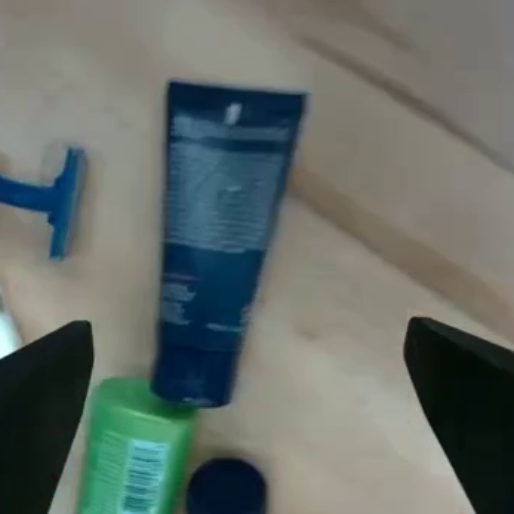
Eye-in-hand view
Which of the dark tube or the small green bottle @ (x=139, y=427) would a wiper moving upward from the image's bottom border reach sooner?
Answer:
The small green bottle
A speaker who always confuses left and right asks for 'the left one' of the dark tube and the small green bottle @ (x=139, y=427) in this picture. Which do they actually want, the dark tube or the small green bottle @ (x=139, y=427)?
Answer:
The dark tube
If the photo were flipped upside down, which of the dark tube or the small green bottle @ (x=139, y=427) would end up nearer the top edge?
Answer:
The small green bottle
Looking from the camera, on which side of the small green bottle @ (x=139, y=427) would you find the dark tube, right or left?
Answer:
Right
